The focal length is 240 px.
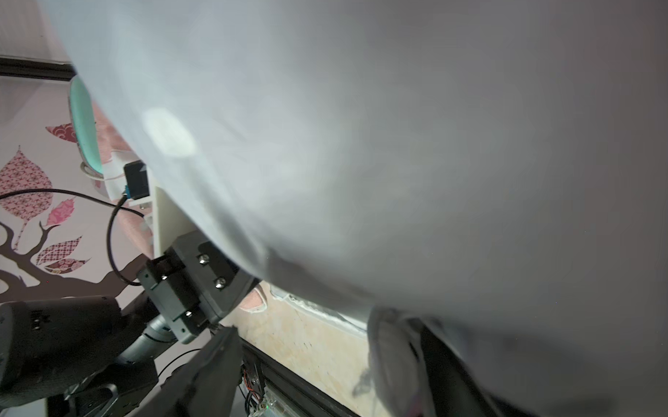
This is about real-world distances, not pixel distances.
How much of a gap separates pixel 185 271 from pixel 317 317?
0.539 feet

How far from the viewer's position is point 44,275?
0.585 meters

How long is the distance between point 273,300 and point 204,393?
329 millimetres

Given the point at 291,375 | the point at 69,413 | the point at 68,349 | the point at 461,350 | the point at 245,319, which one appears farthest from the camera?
the point at 245,319

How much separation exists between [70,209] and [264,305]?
2.045 ft

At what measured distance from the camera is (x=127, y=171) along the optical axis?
21.4 centimetres

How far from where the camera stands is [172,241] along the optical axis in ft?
0.708

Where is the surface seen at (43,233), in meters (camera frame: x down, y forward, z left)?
(0.058, 0.595, 0.709)

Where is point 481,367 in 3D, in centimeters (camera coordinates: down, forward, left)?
(4.9, 8.1, -4.8)

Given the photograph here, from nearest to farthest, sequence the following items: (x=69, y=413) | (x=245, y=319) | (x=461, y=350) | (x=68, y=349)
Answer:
(x=461, y=350)
(x=68, y=349)
(x=69, y=413)
(x=245, y=319)

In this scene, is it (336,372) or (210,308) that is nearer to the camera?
(210,308)

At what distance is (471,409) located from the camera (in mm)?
64

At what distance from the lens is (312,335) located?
31.4 cm

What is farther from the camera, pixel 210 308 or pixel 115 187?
pixel 115 187

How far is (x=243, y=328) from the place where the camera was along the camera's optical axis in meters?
0.529

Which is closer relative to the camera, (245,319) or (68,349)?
(68,349)

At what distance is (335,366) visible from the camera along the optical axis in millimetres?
283

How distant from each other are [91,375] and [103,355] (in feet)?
0.088

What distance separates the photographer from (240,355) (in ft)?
0.328

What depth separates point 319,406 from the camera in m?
0.328

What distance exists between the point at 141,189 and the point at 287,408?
1.266 feet

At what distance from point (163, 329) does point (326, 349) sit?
6.69 inches

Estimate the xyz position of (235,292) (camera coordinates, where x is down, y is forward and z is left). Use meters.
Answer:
(0.060, 0.187, 0.075)
